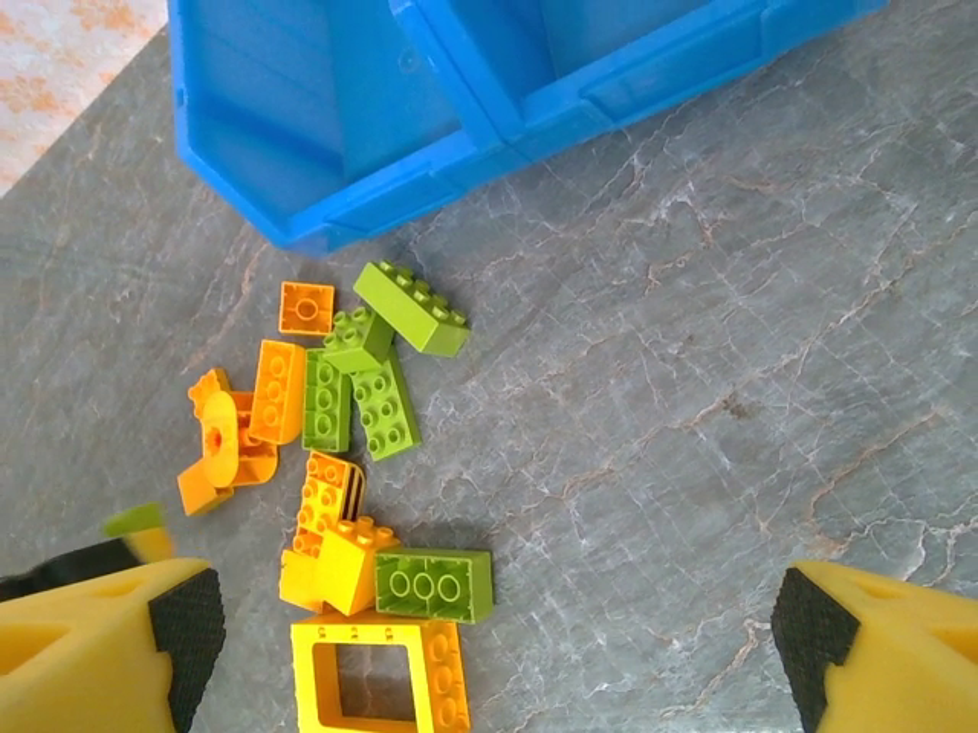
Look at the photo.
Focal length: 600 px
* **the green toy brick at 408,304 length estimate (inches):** 2.7
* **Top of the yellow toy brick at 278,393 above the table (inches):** 0.9
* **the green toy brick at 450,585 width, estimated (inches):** 1.4
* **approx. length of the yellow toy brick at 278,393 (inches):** 2.6
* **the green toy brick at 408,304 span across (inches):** 1.1
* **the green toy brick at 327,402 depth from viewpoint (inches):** 15.0
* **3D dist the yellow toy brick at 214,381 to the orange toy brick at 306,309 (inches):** 4.3
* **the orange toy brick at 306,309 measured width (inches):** 1.3
